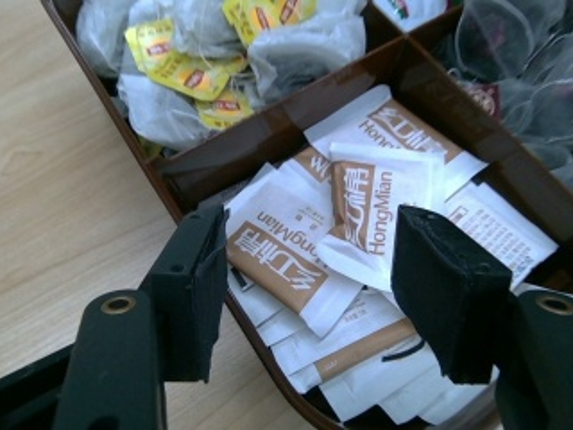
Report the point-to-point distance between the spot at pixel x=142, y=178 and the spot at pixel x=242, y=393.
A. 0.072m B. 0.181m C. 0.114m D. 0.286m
C
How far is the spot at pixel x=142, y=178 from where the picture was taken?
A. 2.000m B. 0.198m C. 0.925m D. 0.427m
B
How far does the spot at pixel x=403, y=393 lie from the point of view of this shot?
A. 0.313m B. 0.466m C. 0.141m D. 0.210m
C
